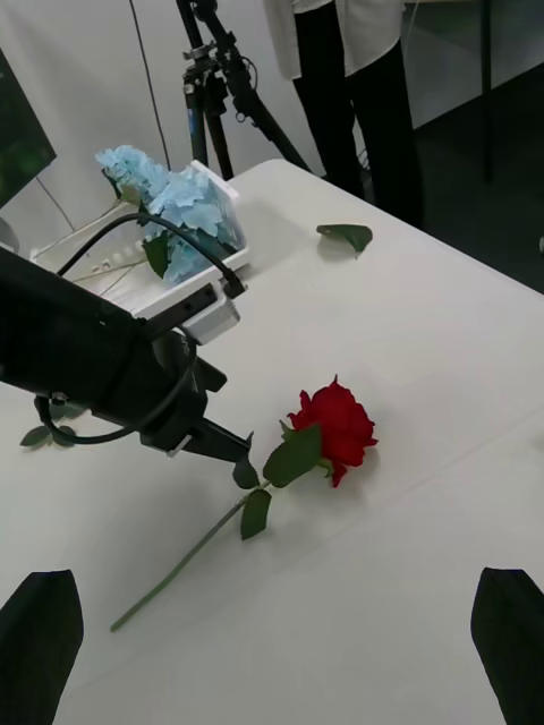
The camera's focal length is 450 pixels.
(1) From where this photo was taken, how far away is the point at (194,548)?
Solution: 0.43 m
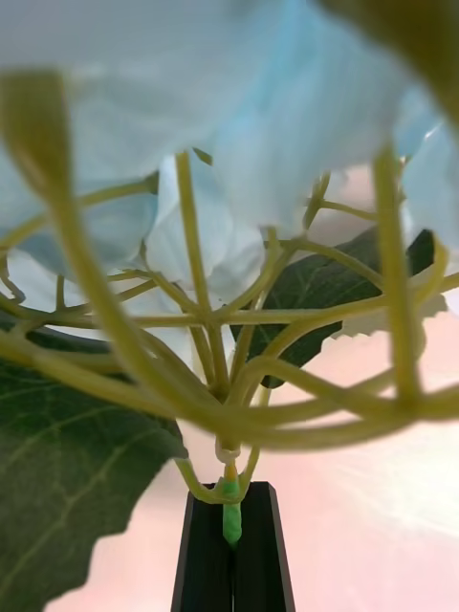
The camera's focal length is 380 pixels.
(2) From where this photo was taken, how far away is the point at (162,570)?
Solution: 0.16 m
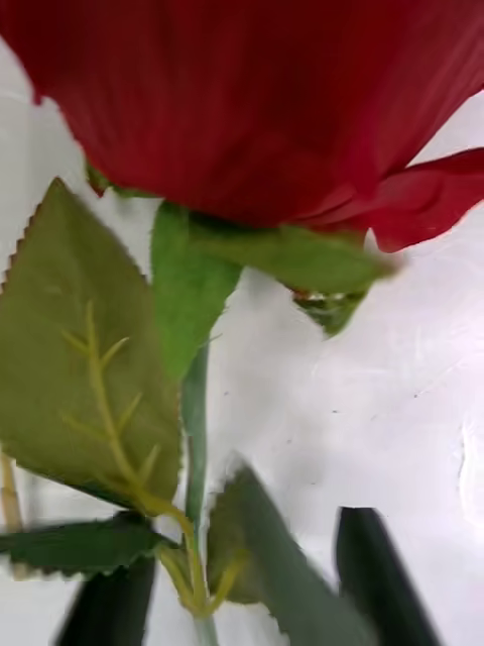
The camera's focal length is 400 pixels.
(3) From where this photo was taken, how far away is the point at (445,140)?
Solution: 0.09 m
